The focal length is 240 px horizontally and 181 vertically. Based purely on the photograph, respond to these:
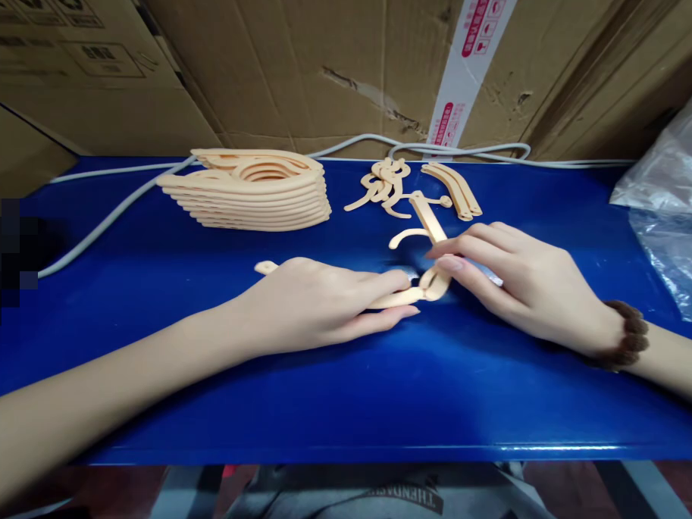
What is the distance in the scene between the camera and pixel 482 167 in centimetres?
35.8

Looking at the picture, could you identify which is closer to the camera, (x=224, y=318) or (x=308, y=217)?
(x=224, y=318)

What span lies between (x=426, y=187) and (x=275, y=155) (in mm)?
180

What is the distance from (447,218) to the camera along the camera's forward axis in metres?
0.268

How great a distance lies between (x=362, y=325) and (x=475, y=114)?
35.1cm

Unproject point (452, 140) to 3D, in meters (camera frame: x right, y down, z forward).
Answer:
(0.146, -0.216, 0.317)

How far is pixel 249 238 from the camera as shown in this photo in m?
0.270

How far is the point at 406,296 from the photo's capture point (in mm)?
175

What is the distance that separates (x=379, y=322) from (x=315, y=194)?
15.5 cm

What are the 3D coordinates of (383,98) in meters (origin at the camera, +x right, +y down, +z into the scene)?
(0.044, -0.250, 0.277)

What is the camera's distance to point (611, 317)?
142mm

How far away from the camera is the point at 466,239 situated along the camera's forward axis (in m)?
0.154

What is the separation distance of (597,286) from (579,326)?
12.2cm

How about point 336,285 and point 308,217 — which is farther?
point 308,217

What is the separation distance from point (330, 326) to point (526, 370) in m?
0.153

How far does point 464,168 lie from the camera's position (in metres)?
0.365

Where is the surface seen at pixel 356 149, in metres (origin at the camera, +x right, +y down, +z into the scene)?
(0.015, -0.204, 0.336)

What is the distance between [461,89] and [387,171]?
138 millimetres

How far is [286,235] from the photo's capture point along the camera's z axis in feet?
0.874

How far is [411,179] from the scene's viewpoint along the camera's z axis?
0.309 meters
